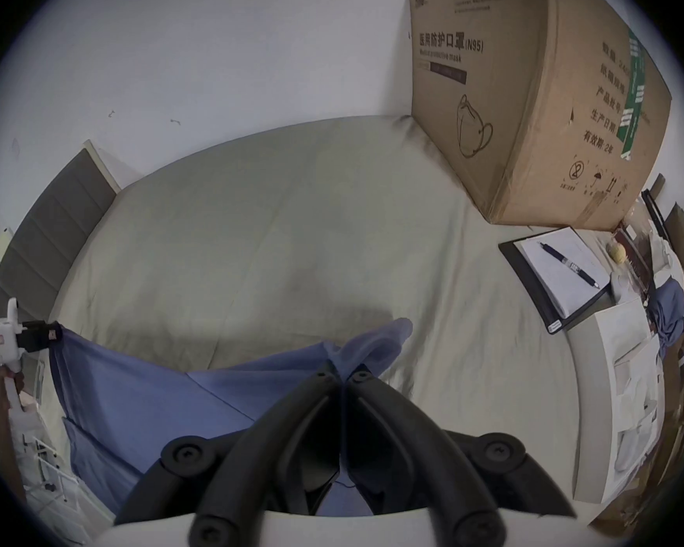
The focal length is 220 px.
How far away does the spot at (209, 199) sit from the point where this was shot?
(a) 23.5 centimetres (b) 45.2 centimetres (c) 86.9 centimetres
(b) 45.2 centimetres

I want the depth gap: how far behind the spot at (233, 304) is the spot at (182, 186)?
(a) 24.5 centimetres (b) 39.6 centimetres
(a) 24.5 centimetres

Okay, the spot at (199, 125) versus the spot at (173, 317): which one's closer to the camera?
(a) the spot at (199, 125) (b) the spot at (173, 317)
(b) the spot at (173, 317)

